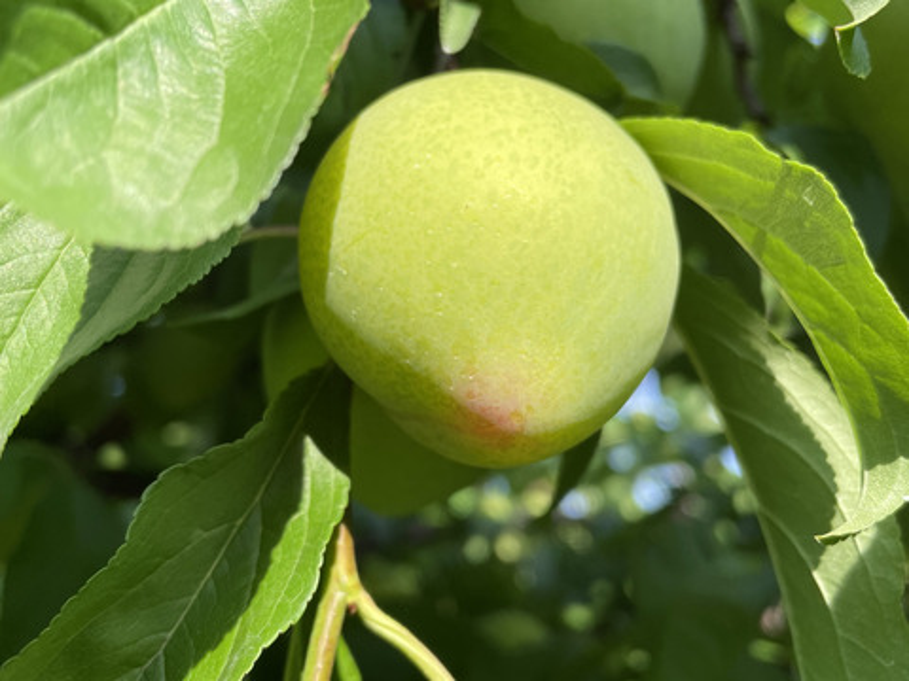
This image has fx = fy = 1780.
The green plum @ x=489, y=263 — depth?
A. 555 millimeters
B. 198 millimeters
C. 331 millimeters
D. 929 millimeters
-> B. 198 millimeters
How do pixel x=12, y=358 and pixel x=678, y=84 compare, which is closer to the camera?
A. pixel x=12, y=358
B. pixel x=678, y=84
-> A. pixel x=12, y=358
Estimate the distance between the camera and pixel x=466, y=409.
A. 489 millimeters
B. 205 millimeters
C. 756 millimeters
D. 316 millimeters
-> B. 205 millimeters
what depth is pixel x=788, y=415 at
A. 149 millimeters
B. 97 millimeters
C. 229 millimeters
-> C. 229 millimeters
